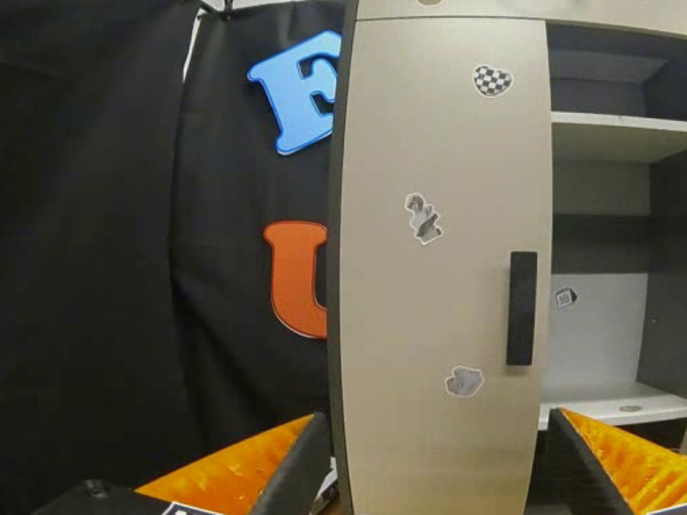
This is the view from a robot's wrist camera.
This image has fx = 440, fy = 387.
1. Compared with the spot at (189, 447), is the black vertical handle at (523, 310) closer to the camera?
yes
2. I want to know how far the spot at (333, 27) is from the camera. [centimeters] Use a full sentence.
The depth of the spot at (333, 27) is 96.3 centimeters.
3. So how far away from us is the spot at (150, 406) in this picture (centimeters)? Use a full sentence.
Looking through the camera, the spot at (150, 406) is about 94.8 centimeters away.
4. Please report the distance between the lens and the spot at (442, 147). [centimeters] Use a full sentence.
The distance from the camera to the spot at (442, 147) is 46.7 centimeters.
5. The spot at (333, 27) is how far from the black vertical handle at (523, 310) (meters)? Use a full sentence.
Between the black vertical handle at (523, 310) and the spot at (333, 27), the distance is 0.924 meters.
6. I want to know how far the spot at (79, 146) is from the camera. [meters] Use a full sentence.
Relative to the camera, the spot at (79, 146) sits at a depth of 0.794 meters.
